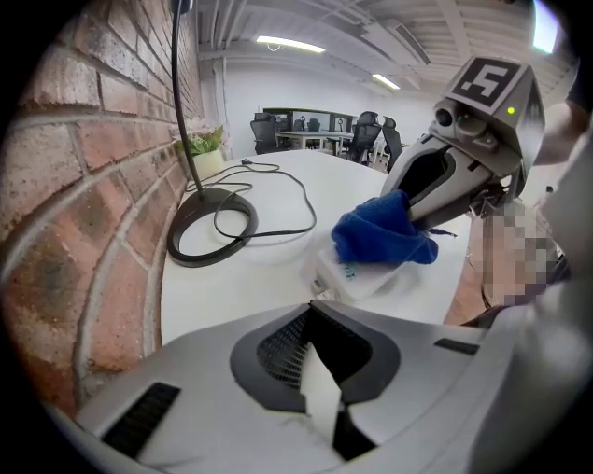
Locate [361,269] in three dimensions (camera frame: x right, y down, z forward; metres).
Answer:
(0.054, 0.027, 0.109)

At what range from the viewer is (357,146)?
1.51m

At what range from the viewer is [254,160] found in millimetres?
534

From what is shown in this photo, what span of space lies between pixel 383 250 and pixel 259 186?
305 millimetres

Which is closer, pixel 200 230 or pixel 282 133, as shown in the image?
pixel 200 230

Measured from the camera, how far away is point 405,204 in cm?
9.8

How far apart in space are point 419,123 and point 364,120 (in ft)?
11.47

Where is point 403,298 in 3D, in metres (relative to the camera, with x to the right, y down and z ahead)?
(0.108, 0.064, 0.114)

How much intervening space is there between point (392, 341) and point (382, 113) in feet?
18.85

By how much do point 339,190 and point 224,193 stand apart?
24.0 centimetres

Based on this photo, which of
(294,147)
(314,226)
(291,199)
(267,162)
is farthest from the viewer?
(294,147)

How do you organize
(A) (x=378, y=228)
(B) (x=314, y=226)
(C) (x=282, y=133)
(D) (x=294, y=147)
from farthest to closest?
(D) (x=294, y=147), (C) (x=282, y=133), (B) (x=314, y=226), (A) (x=378, y=228)

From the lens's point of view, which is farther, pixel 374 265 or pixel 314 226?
pixel 314 226

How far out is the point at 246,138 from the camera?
2900 mm

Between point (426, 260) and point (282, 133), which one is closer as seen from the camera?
point (426, 260)

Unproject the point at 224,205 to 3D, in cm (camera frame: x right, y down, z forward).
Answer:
(-13.2, -5.6, 24.2)

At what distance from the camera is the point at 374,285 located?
0.323 feet

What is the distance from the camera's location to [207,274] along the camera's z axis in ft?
0.48

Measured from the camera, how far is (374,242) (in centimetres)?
9.5

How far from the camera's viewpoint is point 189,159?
20.7 cm

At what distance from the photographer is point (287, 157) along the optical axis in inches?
21.98

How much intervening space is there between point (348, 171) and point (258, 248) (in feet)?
1.27

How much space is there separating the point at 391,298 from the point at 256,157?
68.7cm
